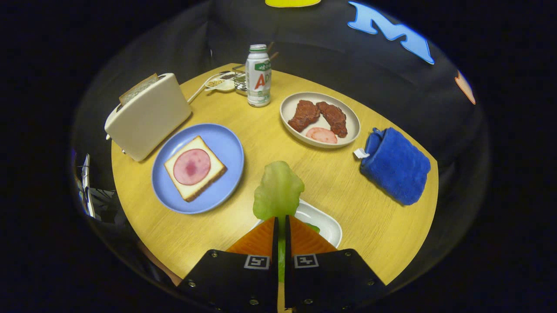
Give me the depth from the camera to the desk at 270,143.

29.2 centimeters

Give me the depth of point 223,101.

36.3 centimeters

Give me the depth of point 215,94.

38.2 centimeters

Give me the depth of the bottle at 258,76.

26.7 centimeters

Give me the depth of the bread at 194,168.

21.9 centimeters

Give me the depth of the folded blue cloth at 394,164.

21.8 centimeters

